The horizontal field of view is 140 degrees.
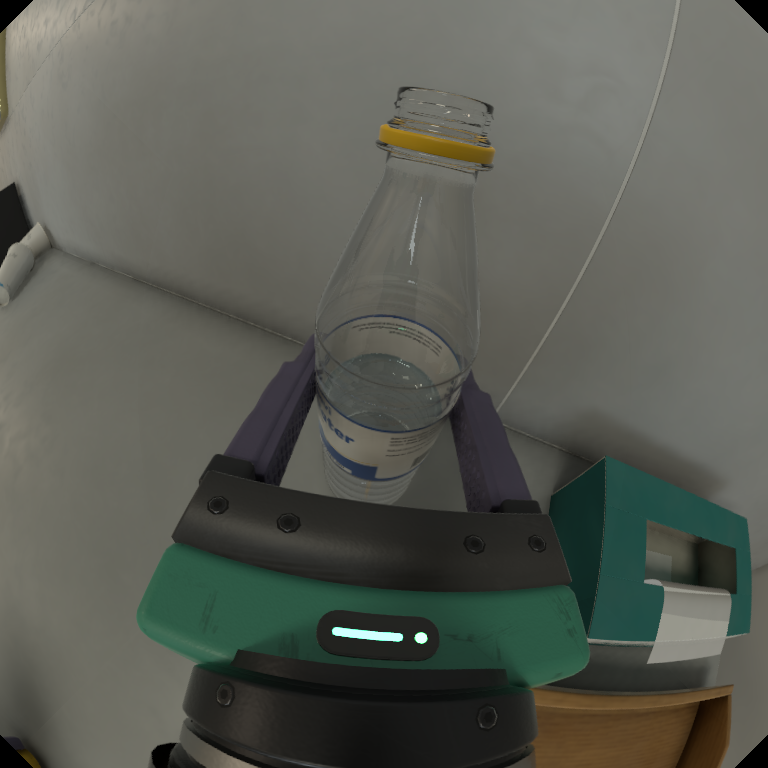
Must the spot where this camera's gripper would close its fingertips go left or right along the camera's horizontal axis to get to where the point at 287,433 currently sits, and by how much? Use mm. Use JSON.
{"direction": "left", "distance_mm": 32}

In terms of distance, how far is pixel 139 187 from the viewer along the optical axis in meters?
0.218

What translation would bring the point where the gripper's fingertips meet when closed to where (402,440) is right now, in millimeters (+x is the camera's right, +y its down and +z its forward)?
(5, 36, -51)

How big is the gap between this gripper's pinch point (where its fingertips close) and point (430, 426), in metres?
0.062

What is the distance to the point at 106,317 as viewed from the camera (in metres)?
0.289

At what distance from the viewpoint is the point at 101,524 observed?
0.506 ft

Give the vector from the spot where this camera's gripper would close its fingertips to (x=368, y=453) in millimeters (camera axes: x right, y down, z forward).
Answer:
(-9, 43, -42)

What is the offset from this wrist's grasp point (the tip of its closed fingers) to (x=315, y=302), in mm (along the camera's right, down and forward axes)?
(-59, -53, 83)

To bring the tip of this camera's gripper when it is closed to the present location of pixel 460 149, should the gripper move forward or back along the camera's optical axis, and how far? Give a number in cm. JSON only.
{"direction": "back", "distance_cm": 11.4}

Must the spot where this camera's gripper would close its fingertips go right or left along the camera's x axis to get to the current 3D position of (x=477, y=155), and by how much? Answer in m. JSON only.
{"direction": "right", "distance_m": 0.019}

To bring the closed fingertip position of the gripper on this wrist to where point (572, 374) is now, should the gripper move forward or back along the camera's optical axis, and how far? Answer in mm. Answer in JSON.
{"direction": "forward", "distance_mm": 31}

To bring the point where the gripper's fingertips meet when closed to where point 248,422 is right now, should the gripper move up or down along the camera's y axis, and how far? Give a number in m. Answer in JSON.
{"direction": "down", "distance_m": 0.027}

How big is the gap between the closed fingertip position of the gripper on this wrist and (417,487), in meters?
0.107

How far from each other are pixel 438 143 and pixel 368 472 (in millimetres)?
129

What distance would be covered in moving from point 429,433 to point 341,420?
0.035 meters

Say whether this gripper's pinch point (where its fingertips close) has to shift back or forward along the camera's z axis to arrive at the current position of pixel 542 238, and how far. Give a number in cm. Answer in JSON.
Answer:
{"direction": "back", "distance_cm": 2.1}

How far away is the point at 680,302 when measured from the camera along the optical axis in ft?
0.409

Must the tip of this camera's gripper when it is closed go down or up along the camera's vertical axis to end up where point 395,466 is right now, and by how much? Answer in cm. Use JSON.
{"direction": "down", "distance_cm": 5.1}

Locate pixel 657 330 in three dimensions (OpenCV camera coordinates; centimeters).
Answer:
(17.5, -3.4, 14.5)
